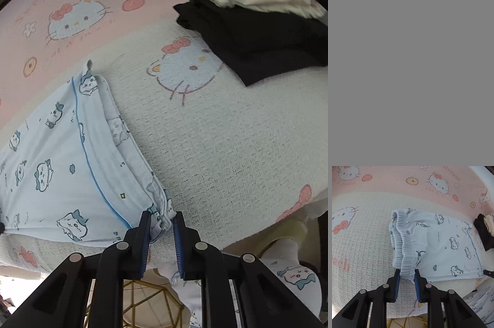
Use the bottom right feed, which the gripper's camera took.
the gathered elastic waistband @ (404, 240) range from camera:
4.3 inches
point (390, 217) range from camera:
6.7 inches
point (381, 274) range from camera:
4.4 inches
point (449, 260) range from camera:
6.1 inches
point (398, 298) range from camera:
4.0 inches
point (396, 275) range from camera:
3.6 inches
